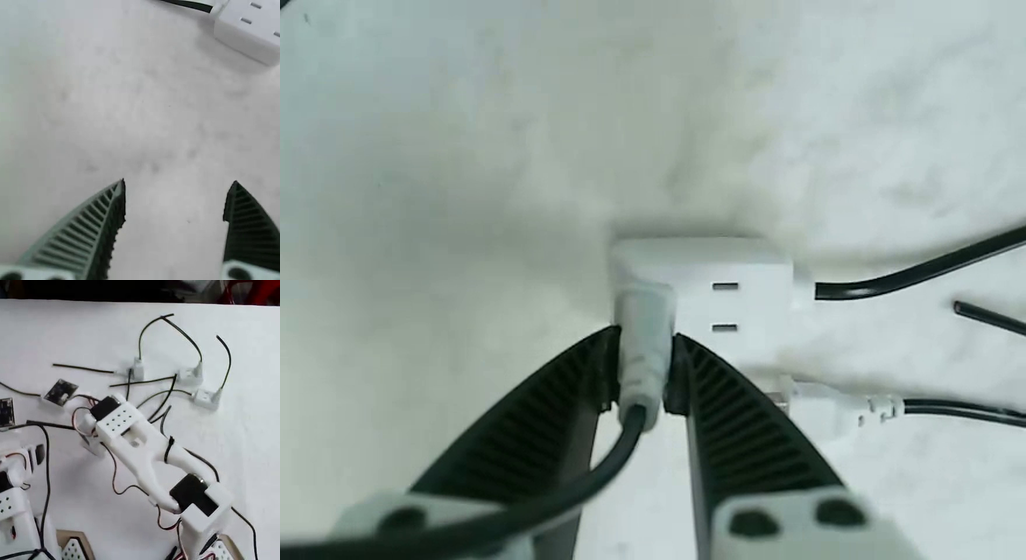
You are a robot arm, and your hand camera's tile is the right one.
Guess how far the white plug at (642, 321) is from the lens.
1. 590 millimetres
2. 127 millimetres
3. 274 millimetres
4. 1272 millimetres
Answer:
2
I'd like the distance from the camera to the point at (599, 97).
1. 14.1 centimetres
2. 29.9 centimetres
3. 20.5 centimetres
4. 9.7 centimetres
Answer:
1
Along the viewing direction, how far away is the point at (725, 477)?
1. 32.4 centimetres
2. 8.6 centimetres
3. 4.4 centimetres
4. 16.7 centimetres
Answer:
2
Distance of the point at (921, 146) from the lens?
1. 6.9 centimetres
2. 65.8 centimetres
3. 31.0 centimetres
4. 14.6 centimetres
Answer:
4
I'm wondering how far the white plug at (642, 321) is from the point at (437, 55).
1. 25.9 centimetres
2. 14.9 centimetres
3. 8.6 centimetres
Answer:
3
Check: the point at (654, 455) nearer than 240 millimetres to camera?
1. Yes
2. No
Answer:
1
